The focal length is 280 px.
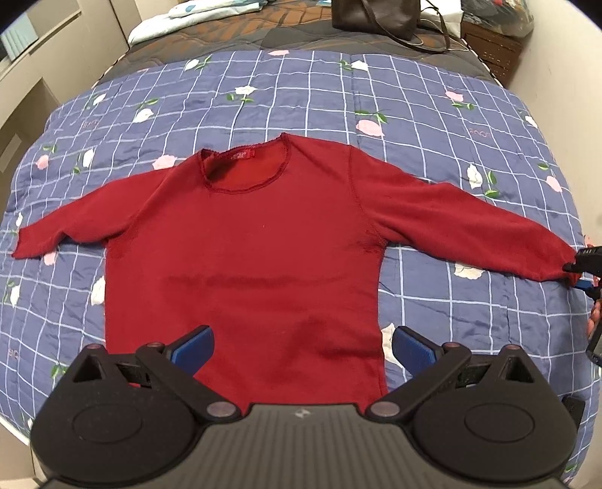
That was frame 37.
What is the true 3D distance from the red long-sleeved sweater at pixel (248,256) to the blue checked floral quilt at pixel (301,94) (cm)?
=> About 36.1 centimeters
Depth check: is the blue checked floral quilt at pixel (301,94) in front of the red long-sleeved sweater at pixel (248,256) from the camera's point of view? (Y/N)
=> N
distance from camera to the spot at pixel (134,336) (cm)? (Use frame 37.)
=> About 32.9 centimeters
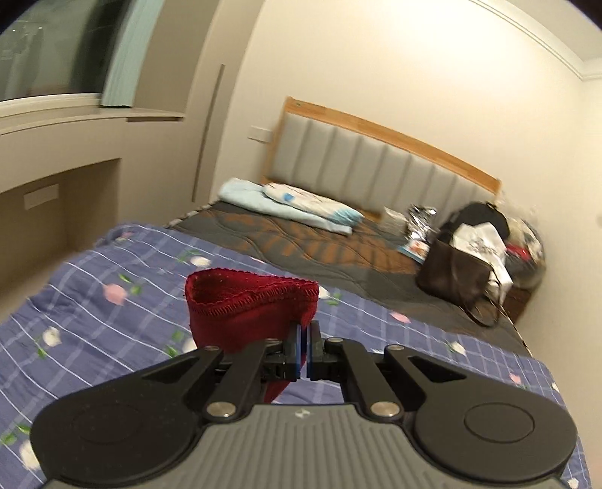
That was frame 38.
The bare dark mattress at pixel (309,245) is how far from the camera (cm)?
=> About 108.5 centimeters
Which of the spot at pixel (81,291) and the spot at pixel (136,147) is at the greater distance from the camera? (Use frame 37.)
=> The spot at pixel (136,147)
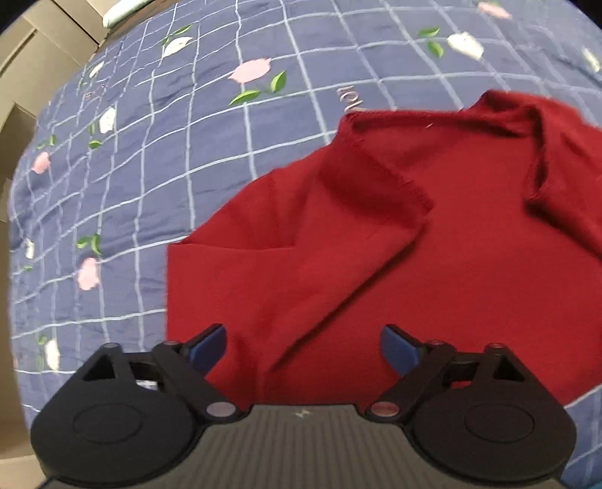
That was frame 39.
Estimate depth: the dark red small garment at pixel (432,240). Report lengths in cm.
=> About 16.8 centimeters
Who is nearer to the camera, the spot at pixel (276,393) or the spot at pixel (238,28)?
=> The spot at pixel (276,393)
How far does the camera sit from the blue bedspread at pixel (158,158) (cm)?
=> About 27.7 centimeters
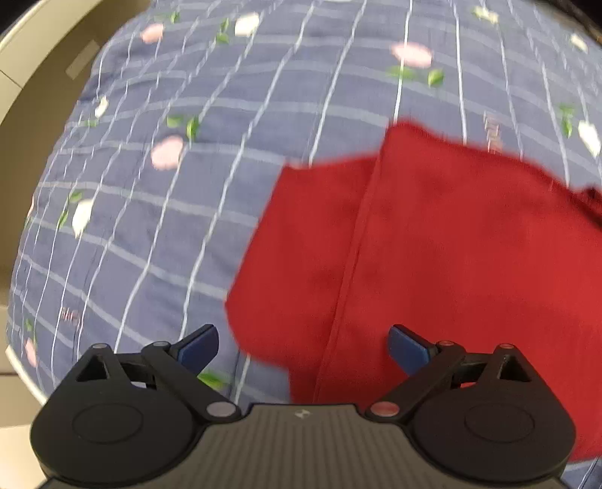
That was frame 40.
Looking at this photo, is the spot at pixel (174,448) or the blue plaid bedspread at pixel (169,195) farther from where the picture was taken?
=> The blue plaid bedspread at pixel (169,195)
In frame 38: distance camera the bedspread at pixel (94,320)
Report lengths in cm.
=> About 42.1 centimeters
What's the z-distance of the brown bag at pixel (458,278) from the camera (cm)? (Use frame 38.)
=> About 95.9 centimeters
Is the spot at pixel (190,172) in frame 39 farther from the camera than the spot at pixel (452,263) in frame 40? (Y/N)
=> Y
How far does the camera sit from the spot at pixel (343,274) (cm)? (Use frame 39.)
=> About 16.7 centimeters
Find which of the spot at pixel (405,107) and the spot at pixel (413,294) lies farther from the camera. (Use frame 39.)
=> The spot at pixel (405,107)
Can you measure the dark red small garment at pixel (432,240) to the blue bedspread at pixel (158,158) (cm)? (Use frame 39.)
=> About 29.3 centimeters
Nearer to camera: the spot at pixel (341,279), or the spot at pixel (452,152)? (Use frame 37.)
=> The spot at pixel (341,279)
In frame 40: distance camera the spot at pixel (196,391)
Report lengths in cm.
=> About 6.7 centimeters
